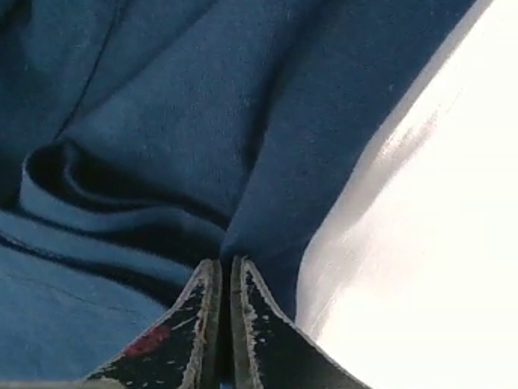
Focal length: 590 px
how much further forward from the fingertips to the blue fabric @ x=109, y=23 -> 0.051 m
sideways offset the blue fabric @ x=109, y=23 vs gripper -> left 0.031 m
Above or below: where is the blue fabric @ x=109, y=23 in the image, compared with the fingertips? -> above
